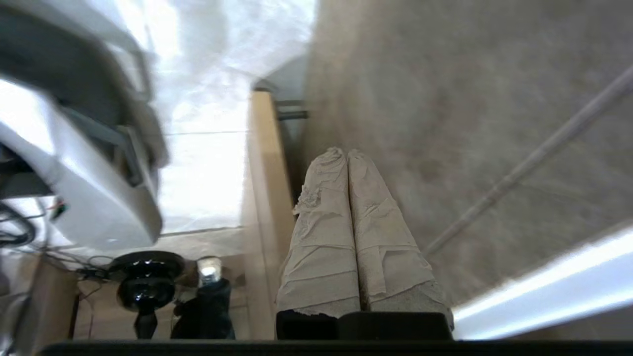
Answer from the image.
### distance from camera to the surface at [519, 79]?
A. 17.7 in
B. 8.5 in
B

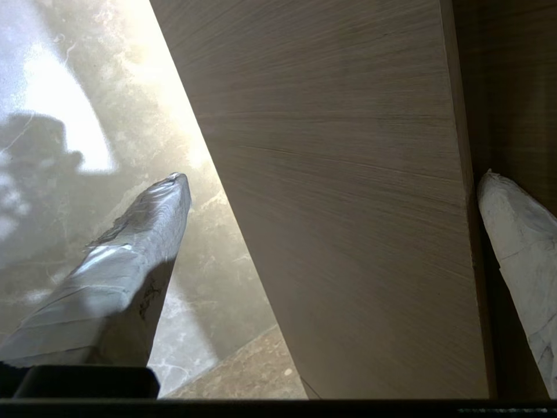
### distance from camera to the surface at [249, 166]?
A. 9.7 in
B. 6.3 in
A

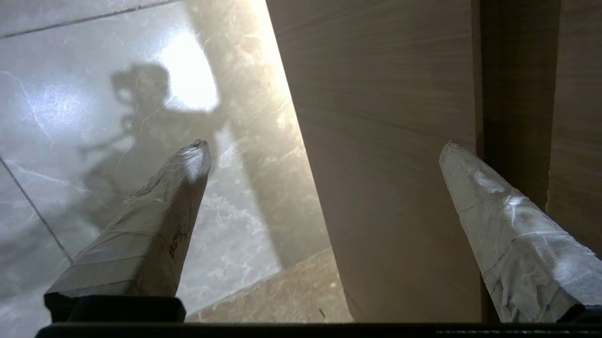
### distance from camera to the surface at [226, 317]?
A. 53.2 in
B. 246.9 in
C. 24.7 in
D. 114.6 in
C

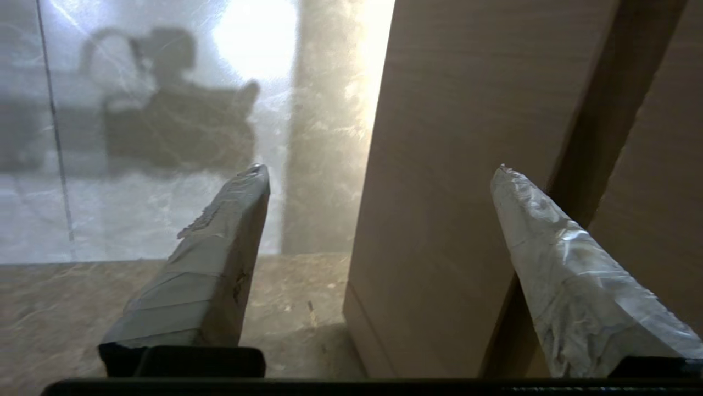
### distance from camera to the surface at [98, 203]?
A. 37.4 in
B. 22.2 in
B

